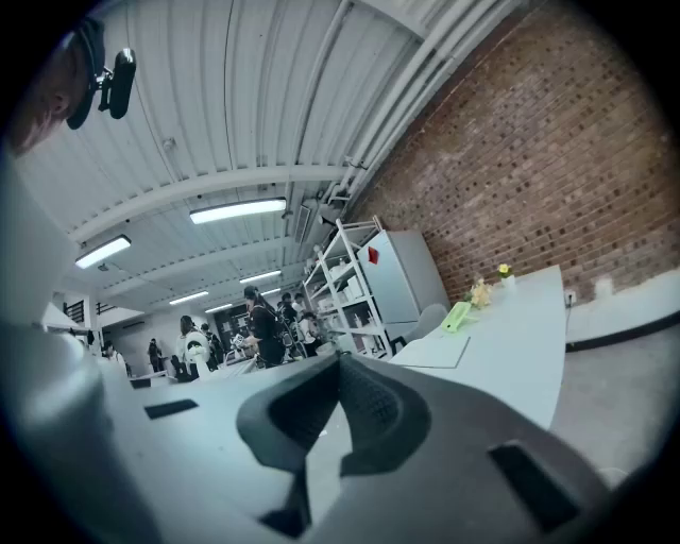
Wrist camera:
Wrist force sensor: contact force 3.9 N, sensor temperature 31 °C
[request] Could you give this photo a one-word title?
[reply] Workshop
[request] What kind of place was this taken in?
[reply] A busy indoor workspace
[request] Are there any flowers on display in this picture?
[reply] Yes, there are some flowers on the white table.
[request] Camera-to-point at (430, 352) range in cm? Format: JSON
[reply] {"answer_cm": 57}
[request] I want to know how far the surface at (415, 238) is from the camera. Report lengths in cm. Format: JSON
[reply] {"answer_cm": 154}
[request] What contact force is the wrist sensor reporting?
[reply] The wrist sensor reports a contact force of 3.9 N.
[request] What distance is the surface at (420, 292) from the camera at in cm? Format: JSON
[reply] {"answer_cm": 133}
